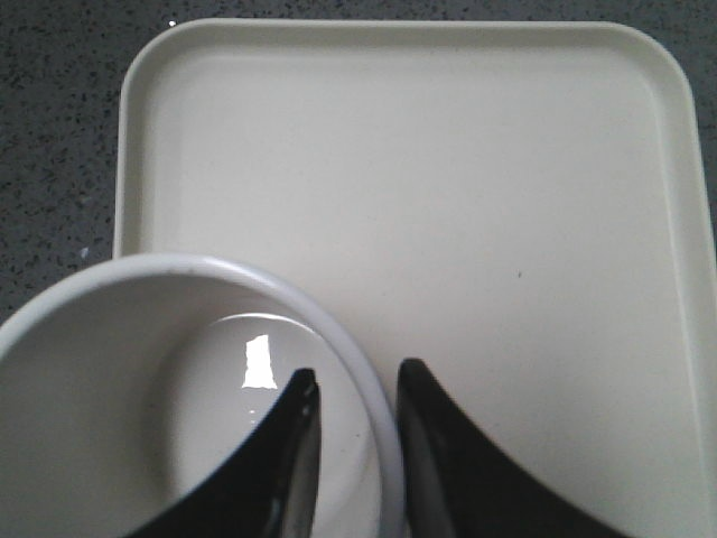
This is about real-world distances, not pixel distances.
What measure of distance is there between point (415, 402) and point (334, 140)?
0.15 m

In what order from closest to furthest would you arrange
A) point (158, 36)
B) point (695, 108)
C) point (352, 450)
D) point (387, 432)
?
1. point (387, 432)
2. point (352, 450)
3. point (158, 36)
4. point (695, 108)

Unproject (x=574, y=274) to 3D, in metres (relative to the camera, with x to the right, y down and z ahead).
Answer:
(0.086, 0.007, 0.218)

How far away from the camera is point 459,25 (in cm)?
22.5

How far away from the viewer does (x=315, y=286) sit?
0.21m

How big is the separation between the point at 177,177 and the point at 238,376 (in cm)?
8.0

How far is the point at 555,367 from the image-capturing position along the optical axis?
0.690 ft

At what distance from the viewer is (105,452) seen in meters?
0.16

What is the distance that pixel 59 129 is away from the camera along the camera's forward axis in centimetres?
21.6

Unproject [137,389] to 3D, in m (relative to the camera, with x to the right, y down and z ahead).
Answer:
(-0.068, 0.042, 0.174)

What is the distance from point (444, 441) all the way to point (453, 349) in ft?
0.42

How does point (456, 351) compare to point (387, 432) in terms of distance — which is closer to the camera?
point (387, 432)

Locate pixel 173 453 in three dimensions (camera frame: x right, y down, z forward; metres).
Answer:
(-0.062, 0.067, 0.189)

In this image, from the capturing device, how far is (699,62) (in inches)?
9.47

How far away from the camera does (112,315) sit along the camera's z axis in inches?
5.35

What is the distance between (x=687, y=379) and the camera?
0.697 feet

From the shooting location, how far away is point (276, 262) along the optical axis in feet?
0.69

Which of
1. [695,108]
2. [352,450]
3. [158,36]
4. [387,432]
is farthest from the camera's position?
[695,108]

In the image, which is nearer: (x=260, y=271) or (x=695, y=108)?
(x=260, y=271)

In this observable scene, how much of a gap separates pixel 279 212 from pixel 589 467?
0.492ft

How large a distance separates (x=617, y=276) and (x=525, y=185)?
0.165ft

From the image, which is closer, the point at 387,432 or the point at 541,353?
the point at 387,432

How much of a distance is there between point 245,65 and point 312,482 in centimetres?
17.8
